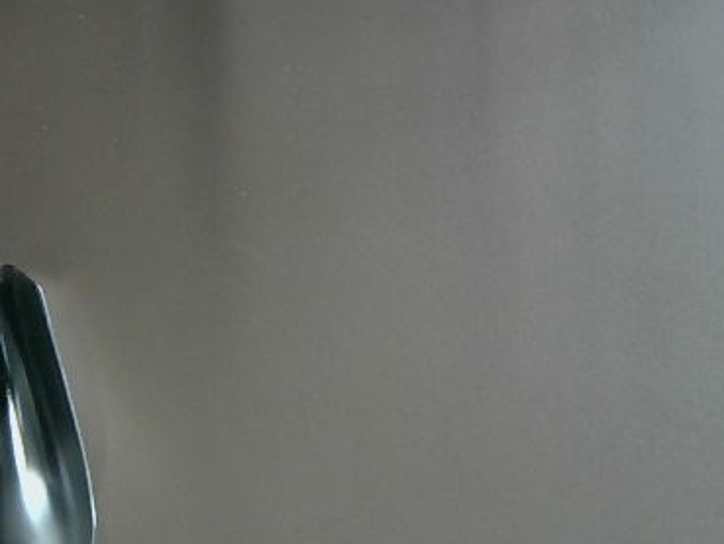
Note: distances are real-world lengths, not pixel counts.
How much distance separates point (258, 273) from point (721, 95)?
0.210m

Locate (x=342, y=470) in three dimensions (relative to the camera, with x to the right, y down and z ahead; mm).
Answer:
(-8, 79, 362)

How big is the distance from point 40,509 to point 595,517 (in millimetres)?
220

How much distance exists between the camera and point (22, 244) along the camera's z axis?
34.2cm

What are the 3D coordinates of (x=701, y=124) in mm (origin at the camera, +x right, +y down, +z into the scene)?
(143, -62, 390)

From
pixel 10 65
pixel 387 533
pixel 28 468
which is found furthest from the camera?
pixel 387 533

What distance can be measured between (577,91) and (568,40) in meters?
0.021

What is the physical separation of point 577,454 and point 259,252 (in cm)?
15.5

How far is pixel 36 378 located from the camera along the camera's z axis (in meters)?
0.319

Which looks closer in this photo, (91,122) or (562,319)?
(91,122)

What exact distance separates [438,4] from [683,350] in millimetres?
176

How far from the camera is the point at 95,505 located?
34.6cm

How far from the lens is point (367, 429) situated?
364 millimetres

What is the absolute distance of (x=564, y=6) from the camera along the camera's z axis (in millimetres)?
380

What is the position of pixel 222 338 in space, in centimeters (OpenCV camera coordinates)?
(-5.5, 2.6, 35.5)

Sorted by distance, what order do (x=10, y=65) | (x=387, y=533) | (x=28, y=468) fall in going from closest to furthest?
(x=28, y=468), (x=10, y=65), (x=387, y=533)

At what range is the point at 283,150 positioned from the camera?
360mm

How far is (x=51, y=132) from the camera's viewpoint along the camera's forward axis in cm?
34.4

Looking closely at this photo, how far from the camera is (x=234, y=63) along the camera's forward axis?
35.7 cm

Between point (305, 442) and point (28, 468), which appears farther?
point (305, 442)

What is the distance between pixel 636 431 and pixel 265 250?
0.171 meters

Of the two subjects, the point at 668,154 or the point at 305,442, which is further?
the point at 668,154

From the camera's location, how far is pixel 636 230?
0.384 meters
